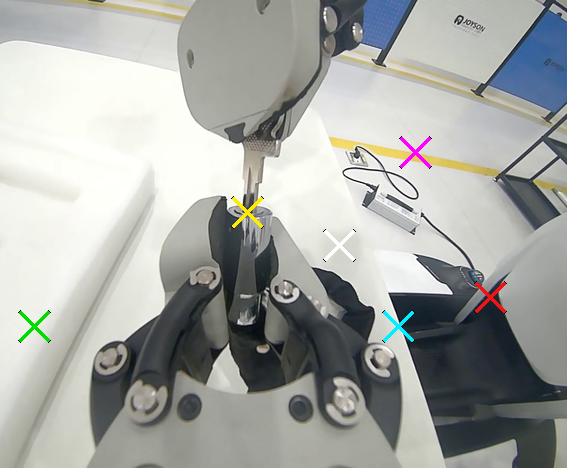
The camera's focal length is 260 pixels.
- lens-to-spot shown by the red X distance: 51.6 centimeters.
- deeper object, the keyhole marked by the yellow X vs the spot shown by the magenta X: The spot shown by the magenta X.
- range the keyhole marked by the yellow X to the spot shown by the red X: 58.2 centimeters.
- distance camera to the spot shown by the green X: 14.3 centimeters.
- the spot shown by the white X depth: 34.2 centimeters.
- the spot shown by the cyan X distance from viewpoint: 30.0 centimeters.
